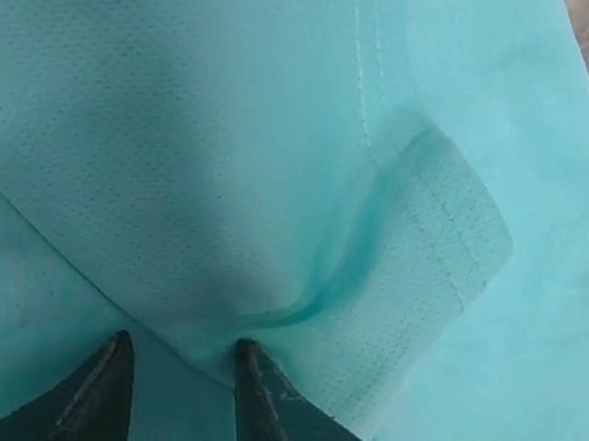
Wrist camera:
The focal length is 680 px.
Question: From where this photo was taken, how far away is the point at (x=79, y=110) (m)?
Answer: 0.13 metres.

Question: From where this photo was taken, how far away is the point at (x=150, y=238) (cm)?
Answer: 15 centimetres.

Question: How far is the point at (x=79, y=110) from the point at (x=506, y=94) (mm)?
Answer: 118 millimetres.

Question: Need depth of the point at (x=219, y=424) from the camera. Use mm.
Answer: 160 millimetres.

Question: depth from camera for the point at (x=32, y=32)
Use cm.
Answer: 13 centimetres.

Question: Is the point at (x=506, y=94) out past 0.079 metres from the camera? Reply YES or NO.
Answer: YES.

